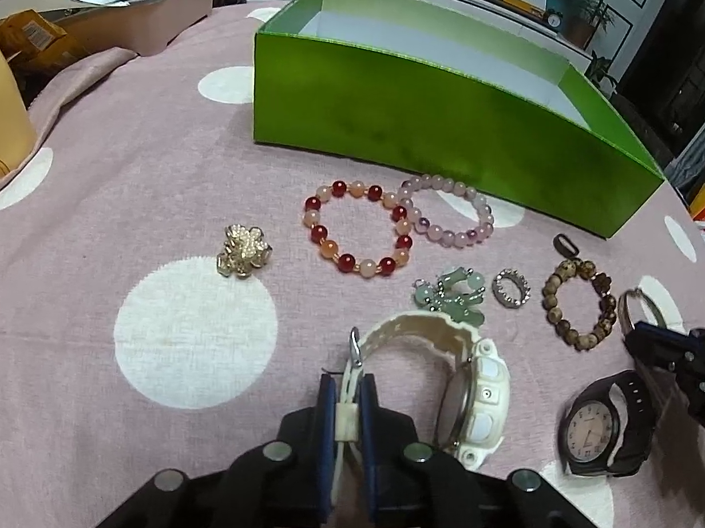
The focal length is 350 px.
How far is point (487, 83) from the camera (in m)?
0.146
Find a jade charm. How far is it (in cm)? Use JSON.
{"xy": [453, 295], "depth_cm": 15.9}
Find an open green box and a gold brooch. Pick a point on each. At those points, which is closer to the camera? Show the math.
Open green box: pixel (431, 120), depth: about 17.2 cm
Gold brooch: pixel (242, 251), depth: about 14.6 cm
Comparison: 14.6 < 17.2
Closer: gold brooch
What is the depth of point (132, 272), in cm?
14.2
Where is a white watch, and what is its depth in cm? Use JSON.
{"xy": [475, 390], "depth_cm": 10.0}
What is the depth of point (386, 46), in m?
0.296
